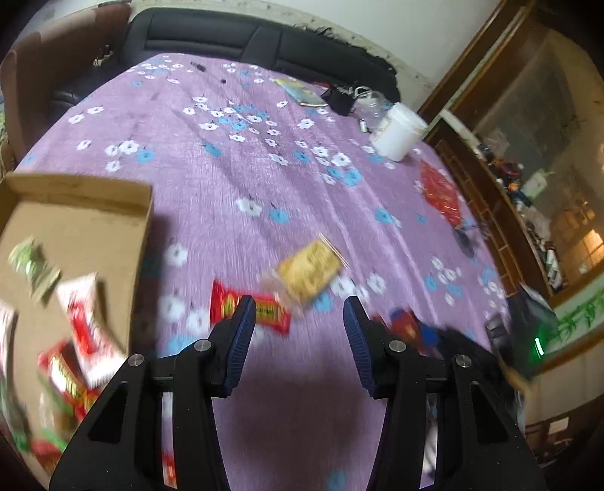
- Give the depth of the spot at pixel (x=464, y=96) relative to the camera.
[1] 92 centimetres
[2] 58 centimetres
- [1]
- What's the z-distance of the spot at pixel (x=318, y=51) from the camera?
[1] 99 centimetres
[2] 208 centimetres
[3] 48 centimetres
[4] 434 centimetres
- [1]
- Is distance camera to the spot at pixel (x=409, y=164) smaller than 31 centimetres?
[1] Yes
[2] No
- [2]
